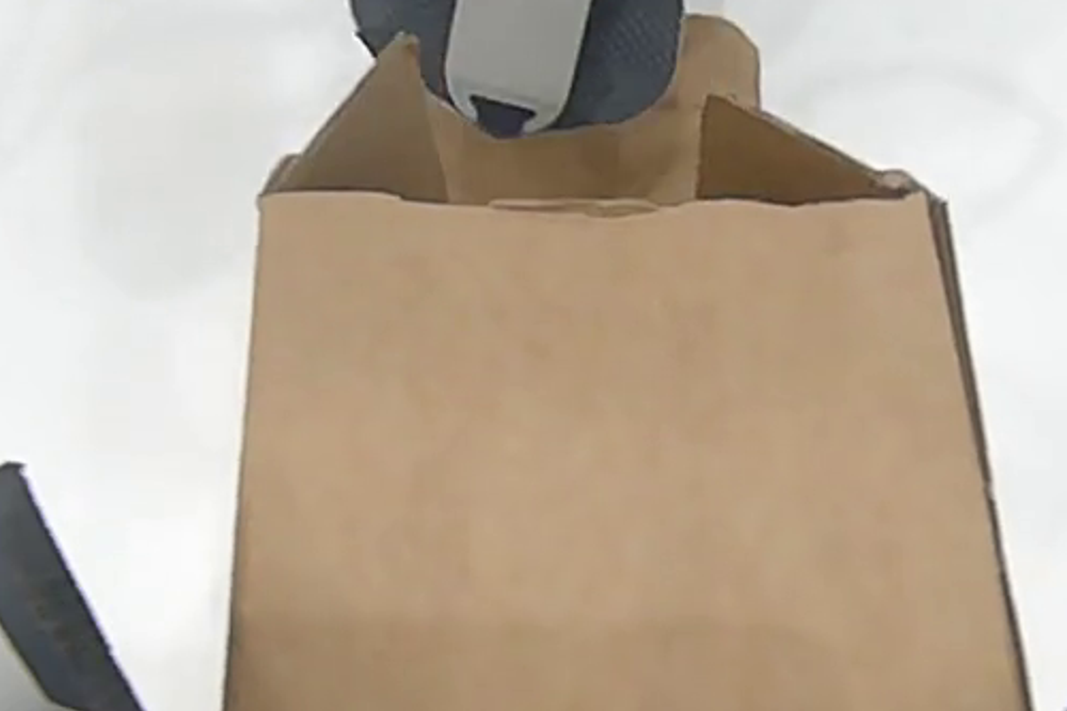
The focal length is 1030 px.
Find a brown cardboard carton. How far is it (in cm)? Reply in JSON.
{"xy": [615, 575], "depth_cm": 10.6}
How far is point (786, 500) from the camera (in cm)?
11.2
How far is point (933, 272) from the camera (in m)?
0.123
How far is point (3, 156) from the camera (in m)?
0.215
